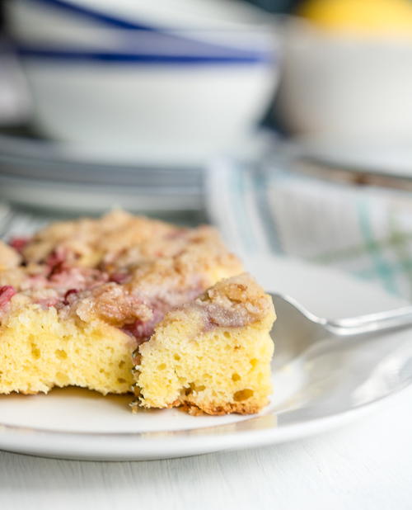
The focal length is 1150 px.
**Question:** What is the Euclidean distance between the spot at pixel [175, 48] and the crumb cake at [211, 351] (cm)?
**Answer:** 26.9

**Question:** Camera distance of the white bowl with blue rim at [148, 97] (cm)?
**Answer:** 61.4

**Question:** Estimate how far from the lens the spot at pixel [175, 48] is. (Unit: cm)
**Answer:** 60.5

